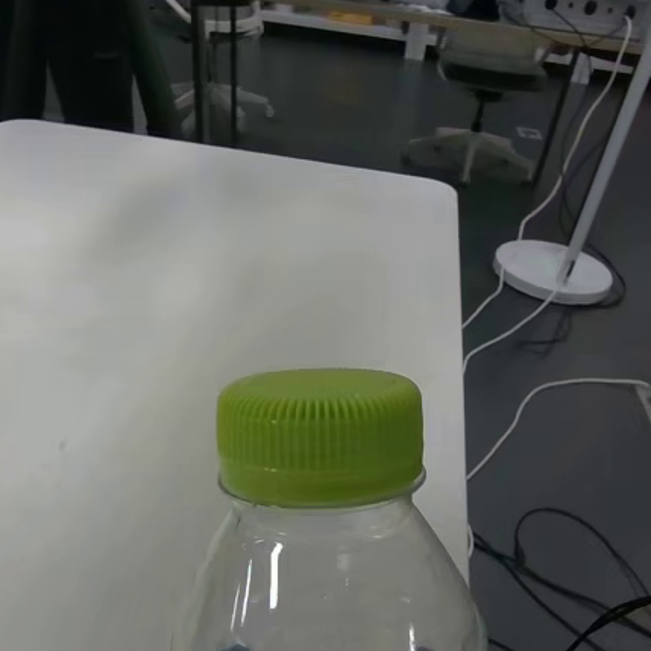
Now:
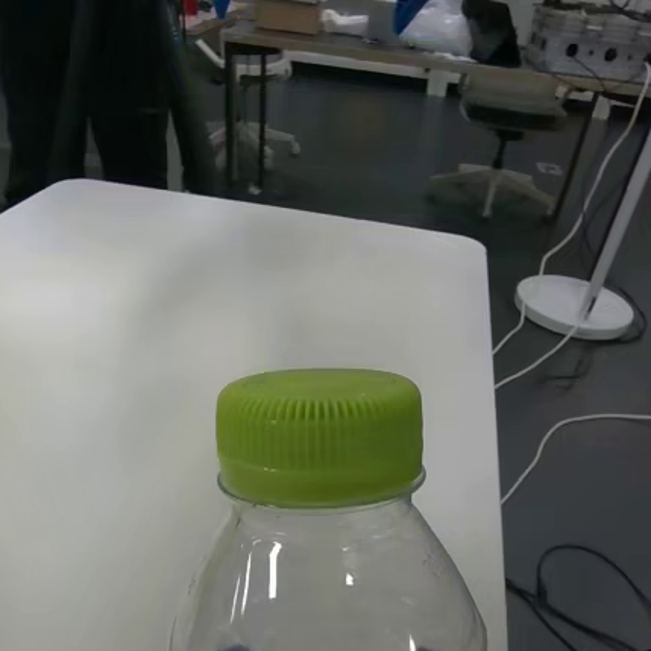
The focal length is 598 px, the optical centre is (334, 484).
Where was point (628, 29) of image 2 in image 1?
out of view
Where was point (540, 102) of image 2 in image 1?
[519, 60]
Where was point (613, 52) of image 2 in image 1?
[593, 5]
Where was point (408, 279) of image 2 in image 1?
[376, 223]
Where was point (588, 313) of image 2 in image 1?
[566, 277]
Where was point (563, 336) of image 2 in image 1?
[542, 300]
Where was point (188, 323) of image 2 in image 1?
[140, 265]
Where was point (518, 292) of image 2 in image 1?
[496, 256]
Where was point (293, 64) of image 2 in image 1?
[265, 24]
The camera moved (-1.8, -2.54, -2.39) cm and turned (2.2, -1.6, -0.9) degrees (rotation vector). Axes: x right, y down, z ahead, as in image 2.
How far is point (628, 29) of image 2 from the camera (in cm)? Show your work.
Same point in image 1: out of view, so can't triangulate
Depth ≈ 212.3 cm
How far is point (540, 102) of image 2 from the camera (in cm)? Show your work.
Same point in image 1: (519, 60)
Lens distortion: small
With the camera's turn undone = (519, 60) rotated by (-2.2, 1.6, 0.9) degrees = (539, 93)
Shift in y = 93 - 102 = -9 px, too small to triangulate
Depth ≈ 283.6 cm
